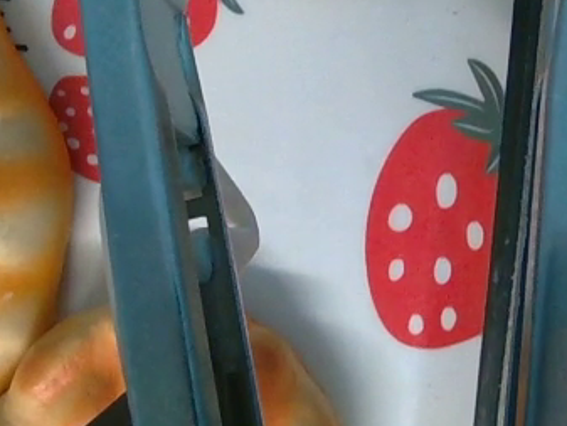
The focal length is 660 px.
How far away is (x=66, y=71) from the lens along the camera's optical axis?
0.209 metres

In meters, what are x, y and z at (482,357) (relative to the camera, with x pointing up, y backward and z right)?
(-0.039, -0.178, 0.054)

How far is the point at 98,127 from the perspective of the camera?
73 mm

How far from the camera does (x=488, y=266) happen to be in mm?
173

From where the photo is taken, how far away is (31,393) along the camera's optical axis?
0.630 ft

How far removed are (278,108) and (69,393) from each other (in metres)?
0.095

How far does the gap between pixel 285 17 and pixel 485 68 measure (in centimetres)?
5.9

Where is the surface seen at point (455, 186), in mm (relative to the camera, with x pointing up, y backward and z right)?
(7, -177, 47)

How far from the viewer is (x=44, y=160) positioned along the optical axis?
0.635 ft

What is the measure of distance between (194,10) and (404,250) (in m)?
0.093

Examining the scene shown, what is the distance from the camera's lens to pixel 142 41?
0.073 m

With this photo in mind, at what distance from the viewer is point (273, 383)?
7.13 inches

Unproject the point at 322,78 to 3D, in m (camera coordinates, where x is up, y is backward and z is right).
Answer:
(0.038, -0.186, 0.011)

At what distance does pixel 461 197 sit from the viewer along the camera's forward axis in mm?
176

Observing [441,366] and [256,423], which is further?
[441,366]

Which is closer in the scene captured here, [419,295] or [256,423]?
[256,423]

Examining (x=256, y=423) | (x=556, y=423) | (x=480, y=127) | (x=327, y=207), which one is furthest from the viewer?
(x=327, y=207)

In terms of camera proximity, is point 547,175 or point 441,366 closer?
point 547,175

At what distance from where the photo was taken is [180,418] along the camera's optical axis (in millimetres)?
68

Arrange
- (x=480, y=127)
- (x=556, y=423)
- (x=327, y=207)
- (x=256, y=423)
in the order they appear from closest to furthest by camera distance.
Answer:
(x=556, y=423) → (x=256, y=423) → (x=480, y=127) → (x=327, y=207)

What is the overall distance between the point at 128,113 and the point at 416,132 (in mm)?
121

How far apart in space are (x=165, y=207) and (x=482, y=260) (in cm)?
12.3

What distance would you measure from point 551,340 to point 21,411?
167mm
